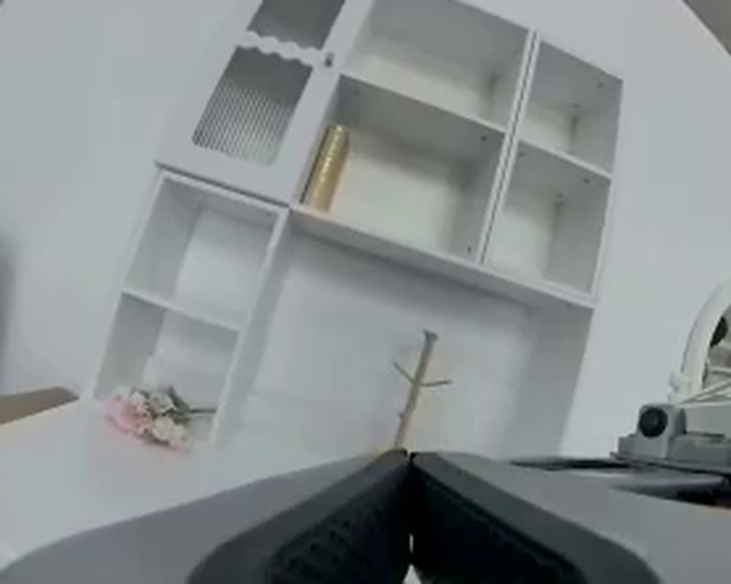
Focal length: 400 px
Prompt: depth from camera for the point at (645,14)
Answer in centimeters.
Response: 115 cm

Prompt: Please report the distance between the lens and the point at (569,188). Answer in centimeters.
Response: 94 cm

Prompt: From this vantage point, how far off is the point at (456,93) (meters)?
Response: 1.04 m

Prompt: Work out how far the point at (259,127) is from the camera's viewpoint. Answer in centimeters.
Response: 77 cm

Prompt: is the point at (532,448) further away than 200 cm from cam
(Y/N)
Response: N

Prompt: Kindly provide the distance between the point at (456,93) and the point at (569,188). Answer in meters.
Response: 0.42 m

